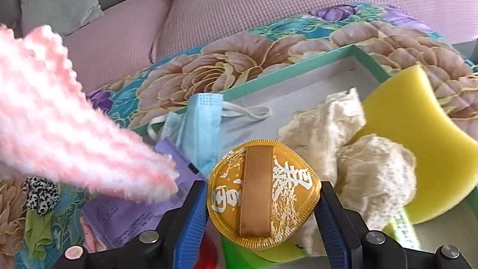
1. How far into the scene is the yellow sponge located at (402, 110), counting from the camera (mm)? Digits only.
151
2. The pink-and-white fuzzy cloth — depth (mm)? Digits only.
84
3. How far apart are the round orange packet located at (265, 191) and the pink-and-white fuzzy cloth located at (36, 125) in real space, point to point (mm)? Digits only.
105
